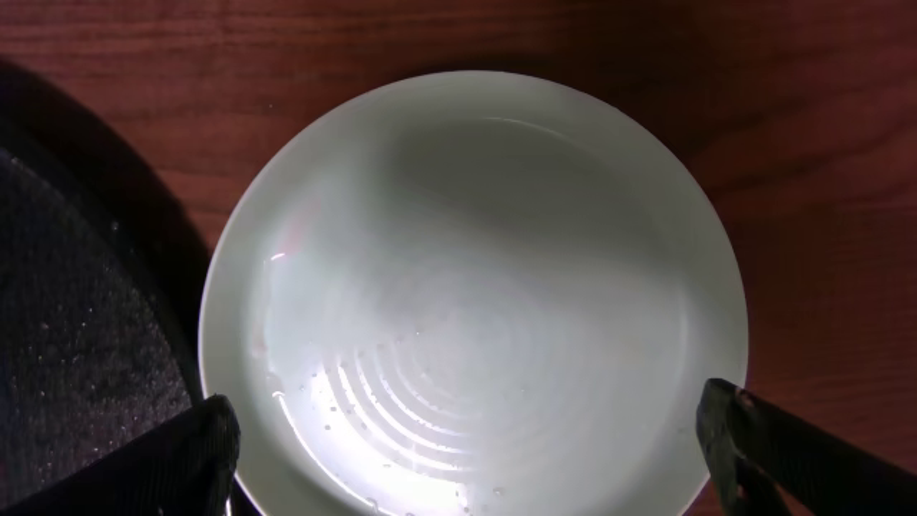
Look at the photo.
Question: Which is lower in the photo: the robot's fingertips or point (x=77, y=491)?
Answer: point (x=77, y=491)

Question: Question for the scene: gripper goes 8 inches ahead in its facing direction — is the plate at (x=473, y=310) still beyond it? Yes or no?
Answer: no

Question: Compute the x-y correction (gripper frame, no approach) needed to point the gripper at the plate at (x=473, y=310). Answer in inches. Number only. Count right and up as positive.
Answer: [0.3, -1.0]

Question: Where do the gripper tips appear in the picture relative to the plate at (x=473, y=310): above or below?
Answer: below

